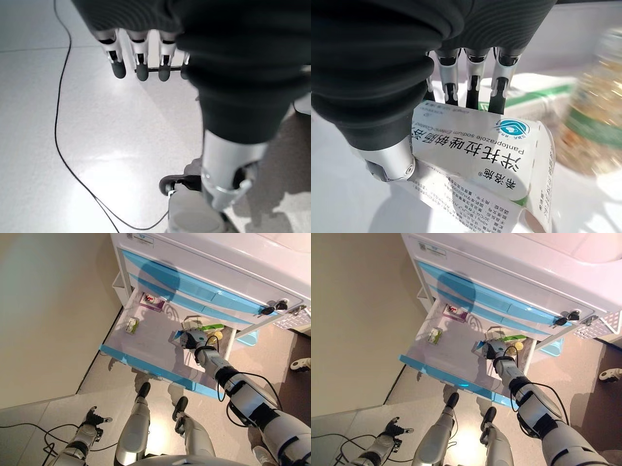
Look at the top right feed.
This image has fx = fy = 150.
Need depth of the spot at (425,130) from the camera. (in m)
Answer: 0.114 metres.
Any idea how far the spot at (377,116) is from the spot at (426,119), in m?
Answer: 0.070 metres.
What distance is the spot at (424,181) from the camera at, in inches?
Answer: 3.7 inches.
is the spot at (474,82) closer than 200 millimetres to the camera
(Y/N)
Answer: Y.
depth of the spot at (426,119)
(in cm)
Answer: 12.1 centimetres.
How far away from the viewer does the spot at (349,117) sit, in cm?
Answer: 4.8 centimetres.
